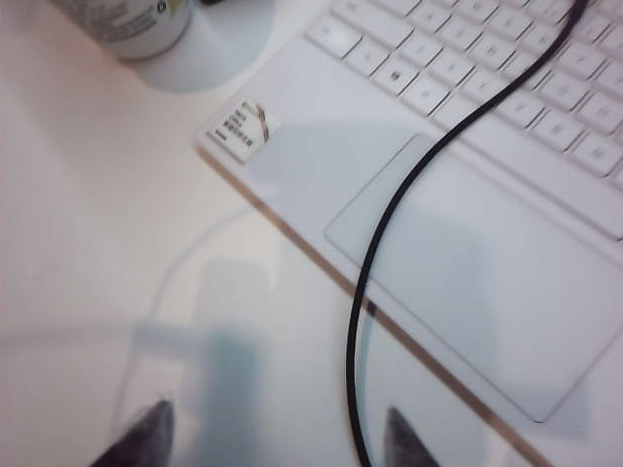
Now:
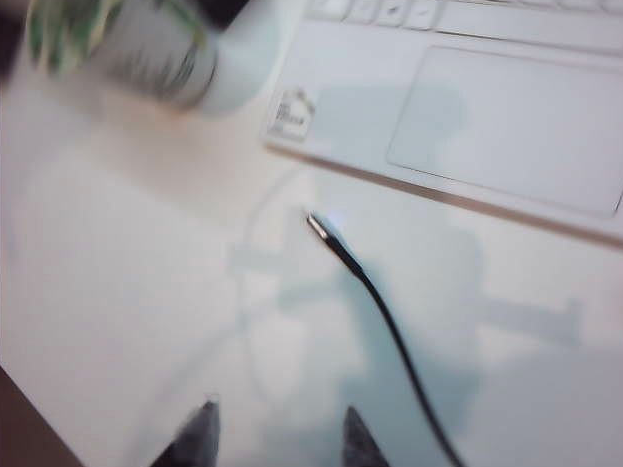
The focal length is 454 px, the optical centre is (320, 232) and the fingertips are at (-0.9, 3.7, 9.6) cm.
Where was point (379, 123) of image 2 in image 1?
[332, 189]
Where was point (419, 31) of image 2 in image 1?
[415, 112]
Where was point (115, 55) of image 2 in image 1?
out of view
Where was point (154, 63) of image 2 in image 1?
out of view
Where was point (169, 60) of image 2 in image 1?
[127, 0]
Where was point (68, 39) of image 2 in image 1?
out of view
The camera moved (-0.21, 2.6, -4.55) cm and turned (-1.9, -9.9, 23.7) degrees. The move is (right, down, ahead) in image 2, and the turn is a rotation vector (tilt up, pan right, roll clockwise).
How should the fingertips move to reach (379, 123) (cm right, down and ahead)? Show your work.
Same point in image 1: (332, 189)
Lens distortion: small
Without the rotation = (332, 189) rotated by (1.9, 9.9, -23.7) degrees = (388, 156)
Parallax in y = 156 − 123 = 33 px
Pixels from centre = 156 − 232 = -76 px
Depth = (focal length × move down − pixels from centre × move ahead) ÷ parallax = (454 × 2.6 − (-76) × (-4.55)) ÷ 33 = (1180.4 − 345.8) ÷ 33 = 834.6 ÷ 33 = 25.3 cm
Right of the camera = (x − centre x) × depth ÷ focal length = (379 − 320) × 25.3 ÷ 454 = 3.3 cm
Down from the camera = (y − centre y) × depth ÷ focal length = (123 − 232) × 25.3 ÷ 454 = -6.1 cm
From the fingertips = (right, down, depth) − fingertips = (3.3, -6.1, 25.3) − (-0.9, 3.7, 9.6) = (4.2, -9.8, 15.7) cm
Between the fingers? no
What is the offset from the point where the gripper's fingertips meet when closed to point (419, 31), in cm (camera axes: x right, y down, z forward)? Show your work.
Same point in image 1: (415, 112)
Lens distortion: small
Without the rotation = (415, 112) rotated by (1.9, 9.9, -23.7) degrees = (436, 44)
Parallax in x = 436 − 419 = 17 px
Pixels from centre = 436 − 320 = 116 px
Depth = (focal length × move right − pixels from centre × move ahead) ÷ parallax = (454 × (-0.21) − 116 × (-4.55)) ÷ 17 = (-95.34 − (-527.8)) ÷ 17 = 432.46 ÷ 17 = 25.4 cm
Right of the camera = (x − centre x) × depth ÷ focal length = (419 − 320) × 25.4 ÷ 454 = 5.5 cm
Down from the camera = (y − centre y) × depth ÷ focal length = (31 − 232) × 25.4 ÷ 454 = -11.2 cm
From the fingertips = (right, down, depth) − fingertips = (5.5, -11.2, 25.4) − (-0.9, 3.7, 9.6) = (6.4, -14.9, 15.8) cm
Between the fingers? no
